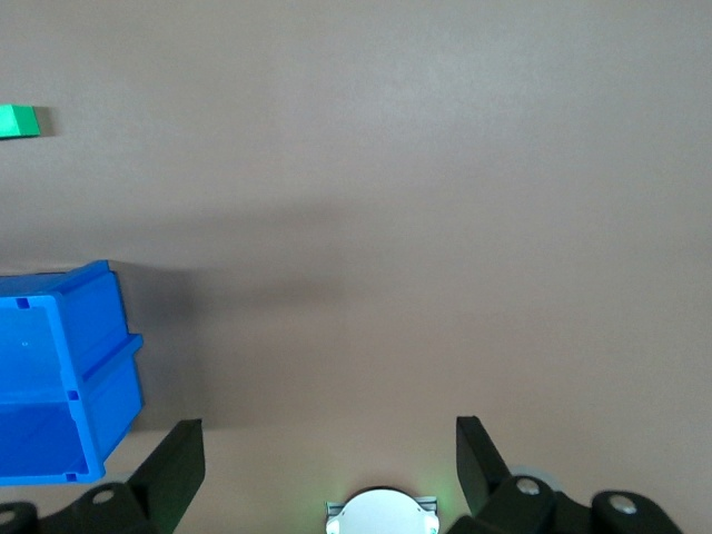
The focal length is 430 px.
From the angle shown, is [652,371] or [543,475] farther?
[543,475]

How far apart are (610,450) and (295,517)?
528 mm

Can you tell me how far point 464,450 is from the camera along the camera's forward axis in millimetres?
139

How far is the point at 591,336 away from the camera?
62.3 cm

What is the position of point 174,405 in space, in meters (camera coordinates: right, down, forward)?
(-0.289, 0.214, 0.670)

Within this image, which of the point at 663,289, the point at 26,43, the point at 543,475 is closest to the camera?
the point at 26,43

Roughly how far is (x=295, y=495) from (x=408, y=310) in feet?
1.24

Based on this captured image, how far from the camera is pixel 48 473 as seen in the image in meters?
0.53

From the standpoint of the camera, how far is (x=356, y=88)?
534mm

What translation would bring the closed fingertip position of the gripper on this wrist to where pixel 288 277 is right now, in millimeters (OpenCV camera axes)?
(-88, -47, 442)

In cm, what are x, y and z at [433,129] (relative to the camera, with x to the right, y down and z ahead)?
(9.5, -17.7, 54.7)

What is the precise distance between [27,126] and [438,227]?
539mm

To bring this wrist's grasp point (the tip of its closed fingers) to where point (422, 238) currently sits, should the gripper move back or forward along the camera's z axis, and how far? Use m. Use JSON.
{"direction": "forward", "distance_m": 0.423}

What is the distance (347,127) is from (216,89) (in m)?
0.17

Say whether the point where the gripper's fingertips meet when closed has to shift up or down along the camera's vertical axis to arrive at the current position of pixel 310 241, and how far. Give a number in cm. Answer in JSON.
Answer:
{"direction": "up", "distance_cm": 9.6}

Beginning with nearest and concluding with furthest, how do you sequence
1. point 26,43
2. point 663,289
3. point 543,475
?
point 26,43 → point 663,289 → point 543,475

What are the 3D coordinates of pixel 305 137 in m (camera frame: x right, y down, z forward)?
(-0.068, -0.169, 0.552)

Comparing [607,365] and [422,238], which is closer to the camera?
[422,238]

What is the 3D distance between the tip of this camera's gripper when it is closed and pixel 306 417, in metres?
0.54

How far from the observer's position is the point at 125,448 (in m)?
0.69

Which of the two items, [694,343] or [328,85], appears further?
[694,343]

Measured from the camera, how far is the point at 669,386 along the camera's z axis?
643 mm

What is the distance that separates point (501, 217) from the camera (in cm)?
57.7

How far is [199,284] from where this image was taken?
2.008 feet

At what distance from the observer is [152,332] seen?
0.64 meters

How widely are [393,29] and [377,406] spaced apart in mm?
522

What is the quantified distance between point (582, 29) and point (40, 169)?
0.71 m
